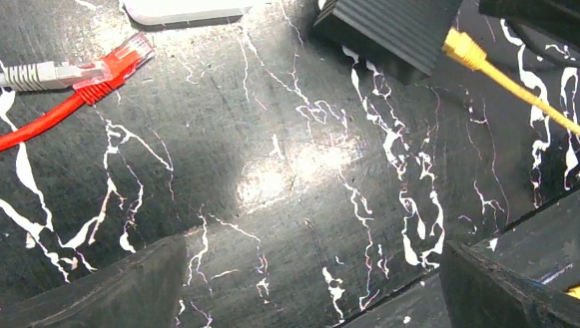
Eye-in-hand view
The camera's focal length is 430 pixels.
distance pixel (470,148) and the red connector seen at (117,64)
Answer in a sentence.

A straight line from pixel (470,148) to the red connector seen at (117,64) would be 24.5 centimetres long.

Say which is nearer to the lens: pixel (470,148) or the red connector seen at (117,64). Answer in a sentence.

Of pixel (470,148) and the red connector seen at (117,64), the one in front from the camera's view is the red connector seen at (117,64).

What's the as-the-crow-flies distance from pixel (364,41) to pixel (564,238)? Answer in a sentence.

The estimated distance from pixel (564,238) to pixel (364,41) is 28.3 centimetres.

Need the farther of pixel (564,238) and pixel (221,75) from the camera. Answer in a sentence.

Given pixel (564,238) and pixel (221,75), the farther one from the lens is pixel (564,238).

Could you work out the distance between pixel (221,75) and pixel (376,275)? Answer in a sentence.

The distance of pixel (221,75) from pixel (376,275) is about 17.2 centimetres.

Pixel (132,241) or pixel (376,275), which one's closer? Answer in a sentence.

Of pixel (376,275) and pixel (132,241), the one in front from the camera's view is pixel (132,241).

